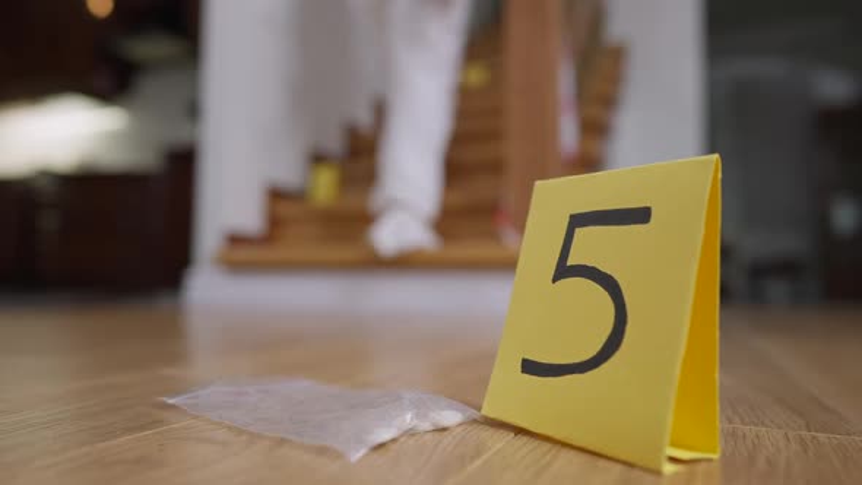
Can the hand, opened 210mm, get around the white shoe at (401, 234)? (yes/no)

yes

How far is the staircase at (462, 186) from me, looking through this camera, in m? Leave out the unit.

2.60

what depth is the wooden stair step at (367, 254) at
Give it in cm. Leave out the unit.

228

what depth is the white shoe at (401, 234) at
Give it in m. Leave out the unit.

2.15

